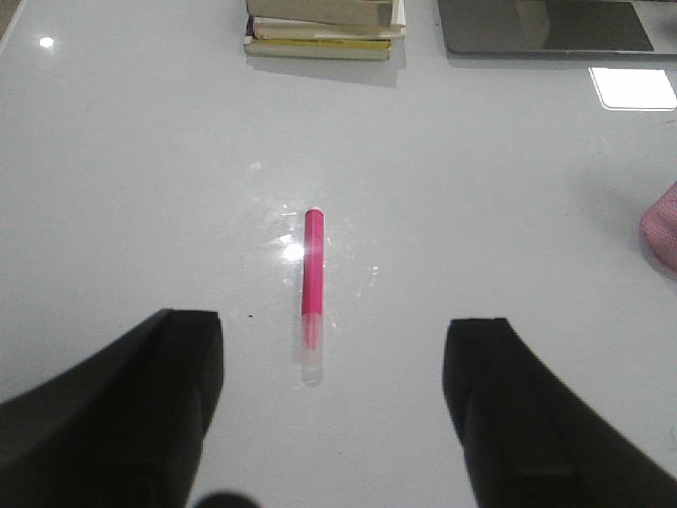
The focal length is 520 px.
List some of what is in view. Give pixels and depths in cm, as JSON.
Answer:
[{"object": "pink pen", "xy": [311, 278], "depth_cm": 40.1}]

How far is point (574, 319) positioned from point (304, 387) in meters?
0.212

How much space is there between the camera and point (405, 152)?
0.485 m

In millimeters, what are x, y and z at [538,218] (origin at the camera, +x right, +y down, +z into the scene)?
(172, -10, 448)

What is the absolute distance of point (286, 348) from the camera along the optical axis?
15.02 inches

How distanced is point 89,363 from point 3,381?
1.144ft

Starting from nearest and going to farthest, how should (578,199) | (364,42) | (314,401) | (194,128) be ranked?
(314,401)
(578,199)
(194,128)
(364,42)

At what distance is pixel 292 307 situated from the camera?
0.399m

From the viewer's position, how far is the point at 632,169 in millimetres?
479

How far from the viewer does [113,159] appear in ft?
1.550

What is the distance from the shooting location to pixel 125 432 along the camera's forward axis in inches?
3.08

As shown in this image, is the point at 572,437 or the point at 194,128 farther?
the point at 194,128

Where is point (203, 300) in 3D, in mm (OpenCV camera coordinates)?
(-105, 54, 401)

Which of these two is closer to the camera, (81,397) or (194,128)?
(81,397)

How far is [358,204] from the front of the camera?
0.452 metres

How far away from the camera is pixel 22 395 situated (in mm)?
78

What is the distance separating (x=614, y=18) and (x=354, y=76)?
0.992 ft

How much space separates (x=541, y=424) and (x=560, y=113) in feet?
1.624
